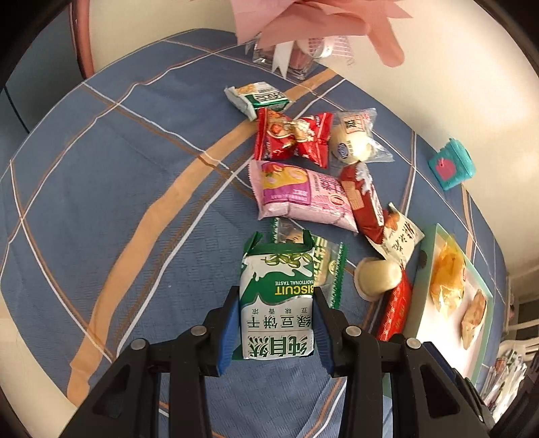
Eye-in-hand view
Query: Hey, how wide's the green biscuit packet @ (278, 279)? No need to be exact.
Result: 4 centimeters
